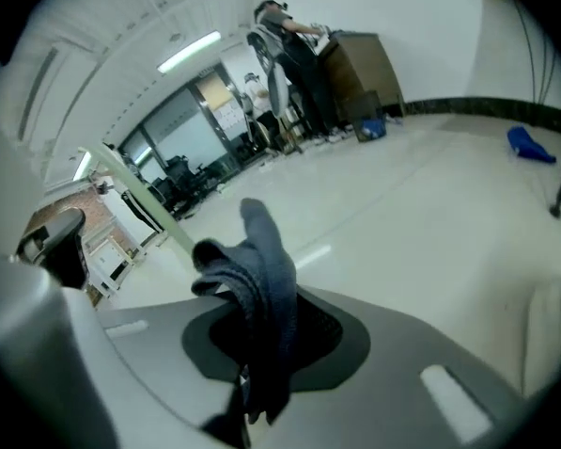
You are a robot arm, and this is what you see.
From where the picture was taken, point column 297, row 213 is about 46.1cm away.
The camera sees point column 313, row 116 at a depth of 107.7cm.
From point column 149, row 232 to point column 168, row 117 it is 311.8cm.
Between point column 168, row 117 and point column 149, row 232, the one more in the foreground is point column 168, row 117.
The range from the camera to point column 298, row 85 is 88.4cm.
A straight line from point column 298, row 85 to point column 297, row 213 would be 120.5cm long.
Taking point column 354, row 245 as the reference, point column 263, row 118 is farther away by 155.9cm.
